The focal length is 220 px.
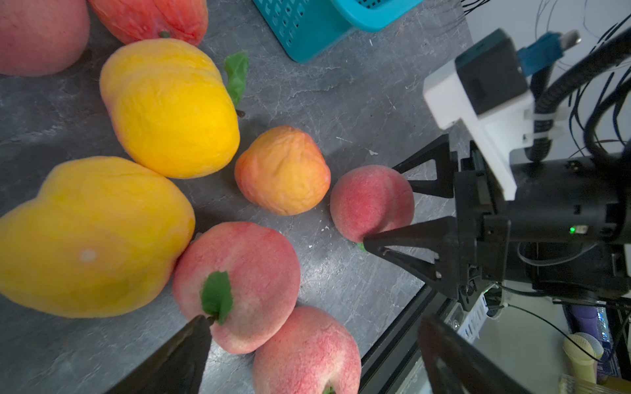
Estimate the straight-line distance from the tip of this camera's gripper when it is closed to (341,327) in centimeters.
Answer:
8.9

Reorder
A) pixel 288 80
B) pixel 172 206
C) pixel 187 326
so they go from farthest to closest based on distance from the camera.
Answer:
pixel 288 80, pixel 172 206, pixel 187 326

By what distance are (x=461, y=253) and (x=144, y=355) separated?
22.3cm

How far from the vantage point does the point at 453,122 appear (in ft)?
0.467

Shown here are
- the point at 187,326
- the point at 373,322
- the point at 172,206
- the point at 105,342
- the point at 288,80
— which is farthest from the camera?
the point at 373,322

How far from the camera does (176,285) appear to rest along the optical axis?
0.128 metres

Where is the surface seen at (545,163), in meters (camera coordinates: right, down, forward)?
(0.161, -0.023, 0.153)

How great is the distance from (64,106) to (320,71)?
8.75 inches

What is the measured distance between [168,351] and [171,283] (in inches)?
4.31

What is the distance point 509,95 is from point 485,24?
56.1cm

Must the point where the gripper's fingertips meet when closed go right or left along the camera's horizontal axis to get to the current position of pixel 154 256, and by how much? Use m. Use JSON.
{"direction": "left", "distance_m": 0.080}

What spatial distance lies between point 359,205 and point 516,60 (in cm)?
12.5

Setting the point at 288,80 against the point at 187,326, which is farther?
the point at 288,80

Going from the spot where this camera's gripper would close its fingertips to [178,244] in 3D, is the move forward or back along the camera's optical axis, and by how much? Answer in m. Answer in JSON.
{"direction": "forward", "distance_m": 0.028}

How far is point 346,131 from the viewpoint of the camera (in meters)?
0.269

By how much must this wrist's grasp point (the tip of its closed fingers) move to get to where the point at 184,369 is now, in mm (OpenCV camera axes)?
(-45, 5, -18)

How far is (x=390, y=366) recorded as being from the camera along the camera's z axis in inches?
10.25

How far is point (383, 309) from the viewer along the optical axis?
267 mm

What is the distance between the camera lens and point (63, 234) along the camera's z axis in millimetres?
91

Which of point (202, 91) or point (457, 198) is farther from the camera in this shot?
point (457, 198)

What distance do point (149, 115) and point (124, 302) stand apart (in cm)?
8.7

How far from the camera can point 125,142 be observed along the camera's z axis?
11.9cm

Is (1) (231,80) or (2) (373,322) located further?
(2) (373,322)

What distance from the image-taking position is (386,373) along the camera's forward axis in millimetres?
257

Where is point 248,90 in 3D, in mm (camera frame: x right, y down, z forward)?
(-62, -98, 212)

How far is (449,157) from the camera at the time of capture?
8.65 inches

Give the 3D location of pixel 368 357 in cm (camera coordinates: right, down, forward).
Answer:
(6.2, 16.7, 24.9)
